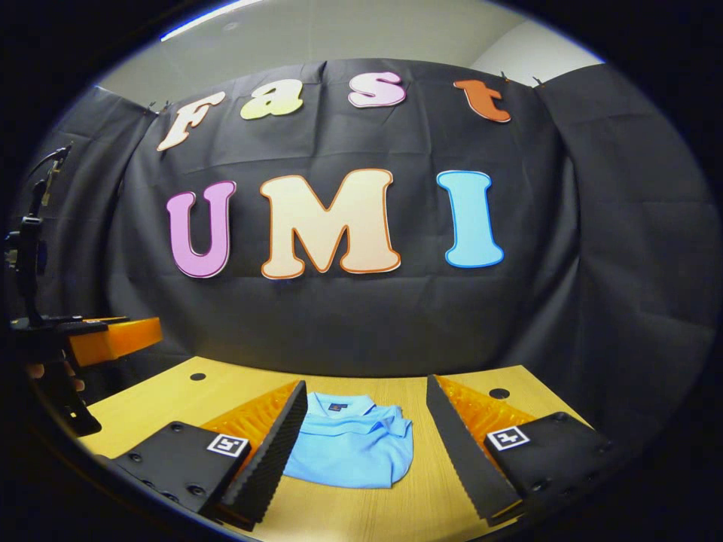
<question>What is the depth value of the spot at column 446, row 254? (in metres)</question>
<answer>0.583 metres</answer>
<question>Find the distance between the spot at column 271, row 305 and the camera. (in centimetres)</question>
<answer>59.9 centimetres</answer>
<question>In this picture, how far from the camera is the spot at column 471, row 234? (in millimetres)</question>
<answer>582 millimetres</answer>
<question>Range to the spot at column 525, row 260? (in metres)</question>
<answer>0.576 metres</answer>
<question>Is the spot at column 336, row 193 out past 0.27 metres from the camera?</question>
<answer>Yes</answer>
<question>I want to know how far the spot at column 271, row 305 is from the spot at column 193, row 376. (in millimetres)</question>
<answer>356 millimetres</answer>
